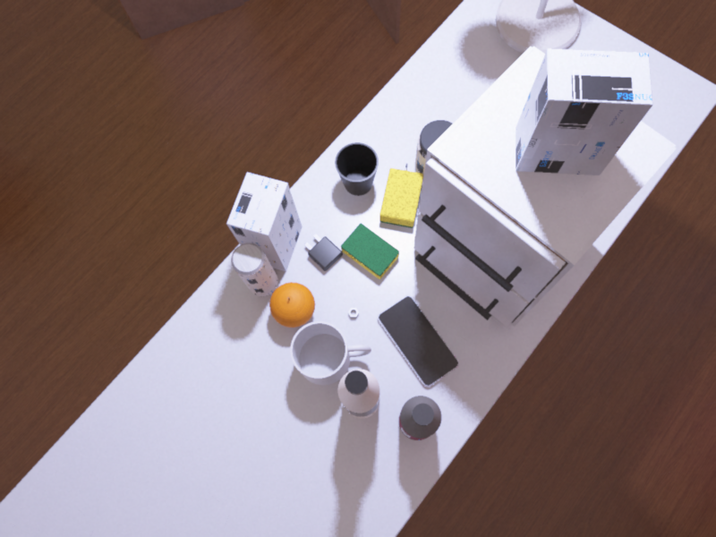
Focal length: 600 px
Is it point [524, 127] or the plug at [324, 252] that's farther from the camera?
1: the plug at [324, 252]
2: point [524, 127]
1
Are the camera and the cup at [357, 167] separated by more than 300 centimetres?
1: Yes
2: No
2
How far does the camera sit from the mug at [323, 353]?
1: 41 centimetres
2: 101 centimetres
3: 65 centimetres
2
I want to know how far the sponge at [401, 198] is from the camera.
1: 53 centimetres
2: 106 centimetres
2
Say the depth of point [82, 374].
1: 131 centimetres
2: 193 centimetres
2
